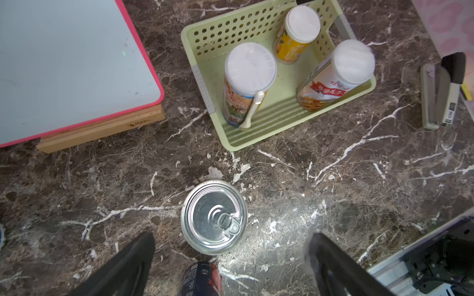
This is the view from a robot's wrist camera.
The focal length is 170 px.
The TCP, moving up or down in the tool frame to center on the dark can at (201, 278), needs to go 19.2 cm down.
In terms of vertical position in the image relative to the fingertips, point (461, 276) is further down.
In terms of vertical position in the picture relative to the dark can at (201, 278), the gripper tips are further up.
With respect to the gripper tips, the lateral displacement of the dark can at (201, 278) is 4.6 cm left.
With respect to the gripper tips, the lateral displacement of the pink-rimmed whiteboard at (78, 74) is 18.9 cm left.
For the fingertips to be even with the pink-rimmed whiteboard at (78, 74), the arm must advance 15.8 cm.
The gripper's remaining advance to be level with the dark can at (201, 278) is 7.9 cm.
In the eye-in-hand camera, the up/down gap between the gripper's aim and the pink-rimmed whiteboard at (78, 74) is 7.1 cm up.
